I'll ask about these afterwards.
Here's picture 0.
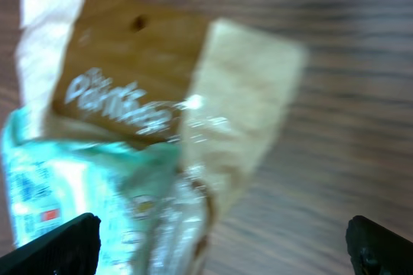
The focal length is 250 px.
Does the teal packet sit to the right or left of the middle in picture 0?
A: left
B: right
A
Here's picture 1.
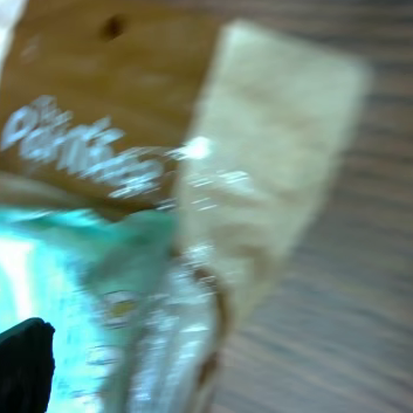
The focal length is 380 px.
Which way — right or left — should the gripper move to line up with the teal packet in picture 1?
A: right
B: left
B
